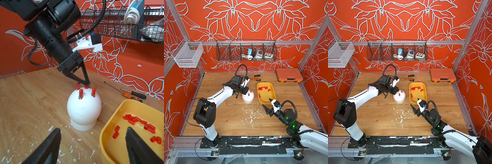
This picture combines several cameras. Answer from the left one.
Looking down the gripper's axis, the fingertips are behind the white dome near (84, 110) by 0.143 metres.
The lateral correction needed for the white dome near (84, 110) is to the left.
